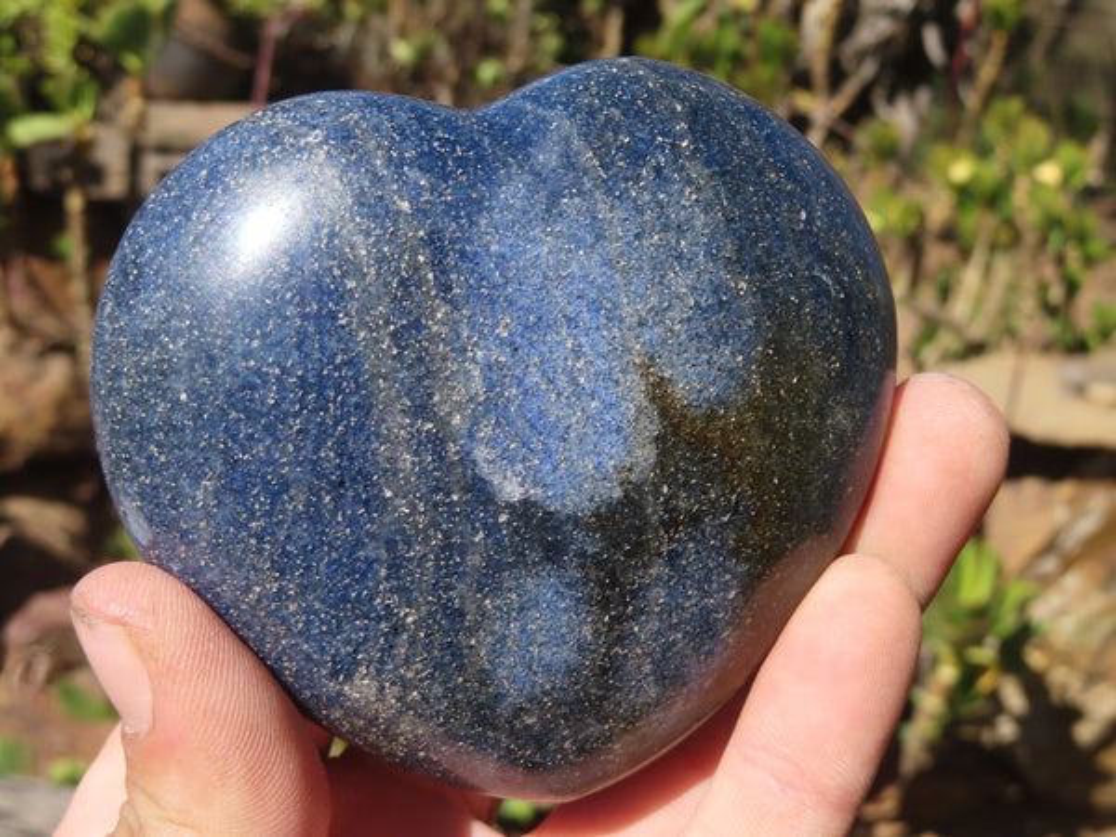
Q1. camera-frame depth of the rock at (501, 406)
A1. ~20.0 cm

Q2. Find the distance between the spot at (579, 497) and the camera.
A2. ~20.2 cm

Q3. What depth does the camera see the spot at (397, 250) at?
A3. ~19.9 cm

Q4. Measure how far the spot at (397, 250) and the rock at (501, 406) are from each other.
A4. ~2.2 cm

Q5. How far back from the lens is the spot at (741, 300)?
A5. ~20.6 cm

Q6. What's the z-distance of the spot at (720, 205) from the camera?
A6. ~20.8 cm

